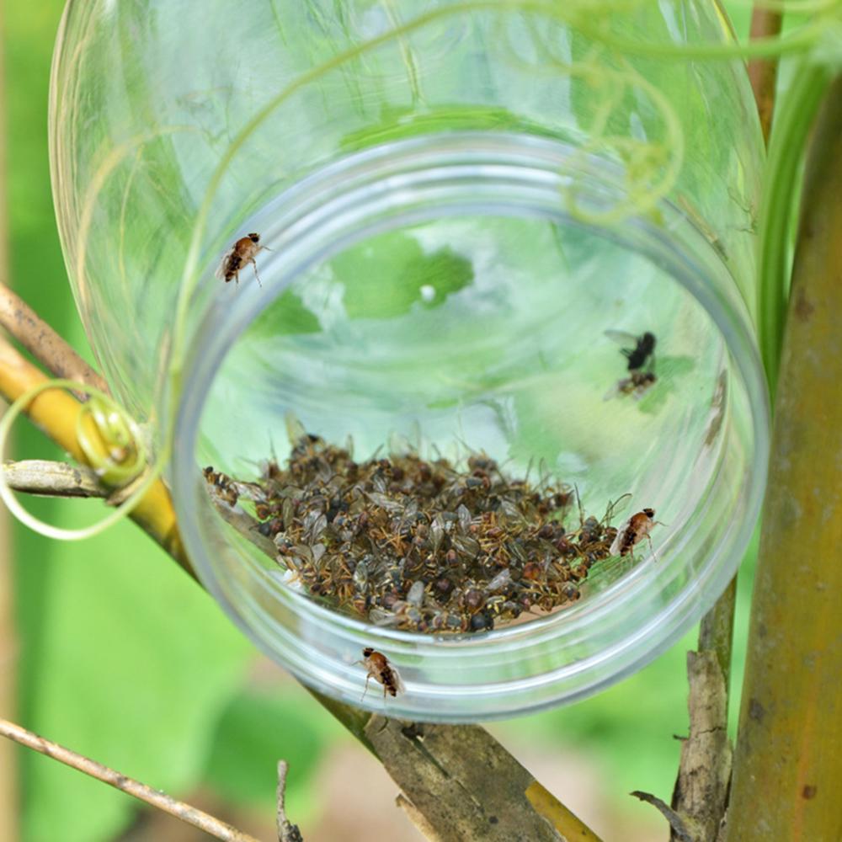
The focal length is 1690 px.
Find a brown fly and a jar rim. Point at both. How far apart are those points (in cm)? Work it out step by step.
Brown fly: pixel (240, 258), depth ≈ 19.9 cm
Jar rim: pixel (482, 190), depth ≈ 17.9 cm
Gap in the image plane ≈ 2.8 cm
Depth gap = 19.9 - 17.9 = 2.0 cm
Straight-line distance = sqrt(gap in the image plane^2 + depth gap^2) = sqrt(2.8^2 + 2.0^2) = 3.4 cm
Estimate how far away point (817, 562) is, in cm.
16.8
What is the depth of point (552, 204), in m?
0.18
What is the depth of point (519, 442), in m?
0.24
